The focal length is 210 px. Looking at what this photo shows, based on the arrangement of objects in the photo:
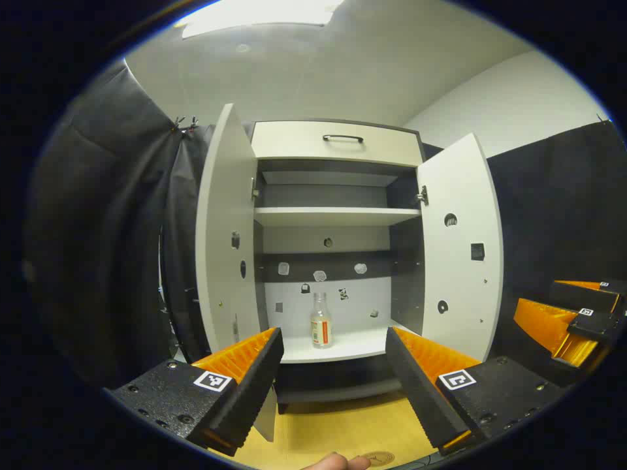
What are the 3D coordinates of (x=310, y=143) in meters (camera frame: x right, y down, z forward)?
(-0.009, -0.195, 0.361)

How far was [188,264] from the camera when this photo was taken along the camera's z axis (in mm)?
426

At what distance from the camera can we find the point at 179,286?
1.375 feet

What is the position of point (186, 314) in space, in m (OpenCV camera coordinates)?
(-0.321, 0.219, 0.413)

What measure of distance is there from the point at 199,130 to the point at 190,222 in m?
0.291

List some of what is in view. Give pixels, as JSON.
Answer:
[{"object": "bottle", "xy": [321, 320]}]

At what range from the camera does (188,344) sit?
40.2cm

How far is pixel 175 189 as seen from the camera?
43.6cm

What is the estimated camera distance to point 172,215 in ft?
1.416

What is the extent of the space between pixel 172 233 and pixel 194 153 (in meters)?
0.236

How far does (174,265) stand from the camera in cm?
42.3

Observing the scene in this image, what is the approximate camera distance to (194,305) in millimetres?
419

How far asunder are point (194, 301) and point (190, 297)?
15 millimetres

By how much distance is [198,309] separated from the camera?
0.419 meters
